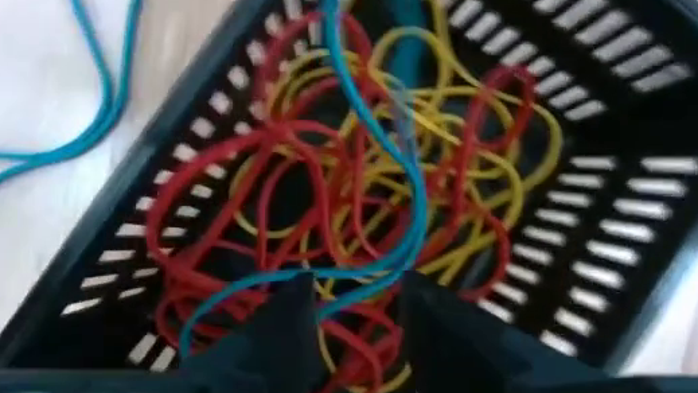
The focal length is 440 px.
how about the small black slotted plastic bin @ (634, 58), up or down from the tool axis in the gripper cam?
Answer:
up
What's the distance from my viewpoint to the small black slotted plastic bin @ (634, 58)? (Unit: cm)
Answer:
10.9 cm
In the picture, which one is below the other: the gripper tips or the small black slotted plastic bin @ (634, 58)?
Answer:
the gripper tips
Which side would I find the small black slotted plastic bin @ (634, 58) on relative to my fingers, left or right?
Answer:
right
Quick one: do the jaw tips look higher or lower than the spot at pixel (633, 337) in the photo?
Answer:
higher
